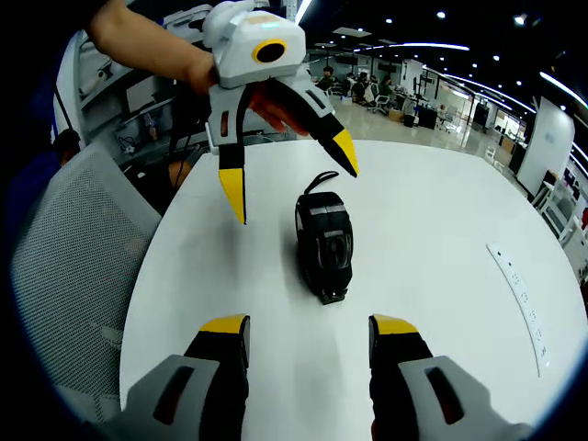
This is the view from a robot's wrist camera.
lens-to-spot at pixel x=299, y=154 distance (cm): 44
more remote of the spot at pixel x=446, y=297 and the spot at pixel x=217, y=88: spot at pixel x=446, y=297
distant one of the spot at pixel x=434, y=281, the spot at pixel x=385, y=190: spot at pixel x=385, y=190
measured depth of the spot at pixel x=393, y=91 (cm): 386
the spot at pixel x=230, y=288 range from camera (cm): 20
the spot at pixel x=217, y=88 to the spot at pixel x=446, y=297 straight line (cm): 33
